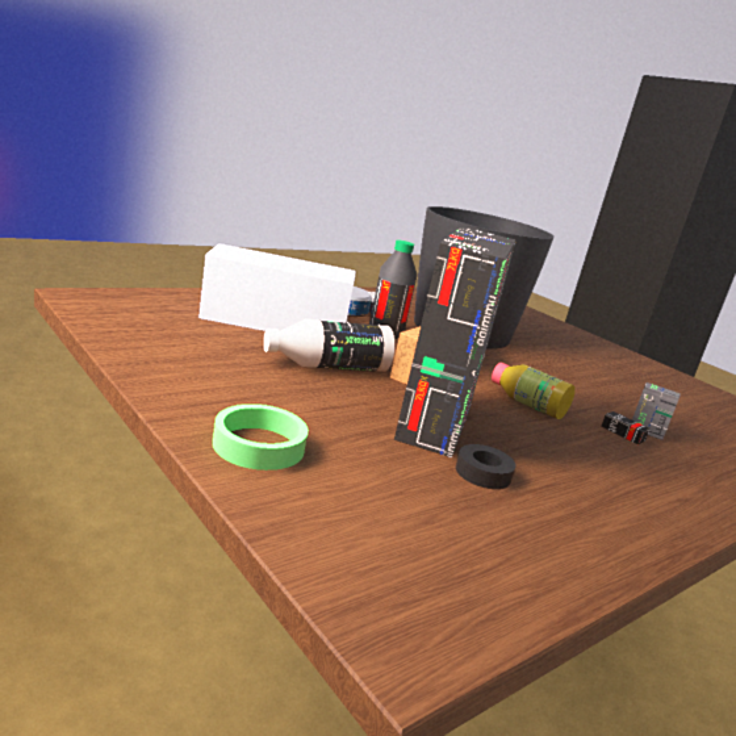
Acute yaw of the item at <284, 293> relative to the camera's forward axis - 87 degrees
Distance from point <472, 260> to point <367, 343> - 25.7 centimeters
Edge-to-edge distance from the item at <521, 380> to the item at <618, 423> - 4.5 centimeters
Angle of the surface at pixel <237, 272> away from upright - 0 degrees
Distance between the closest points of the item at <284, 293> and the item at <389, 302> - 4.4 centimeters
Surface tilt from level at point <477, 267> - 90 degrees
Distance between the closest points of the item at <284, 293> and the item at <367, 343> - 5.3 centimeters
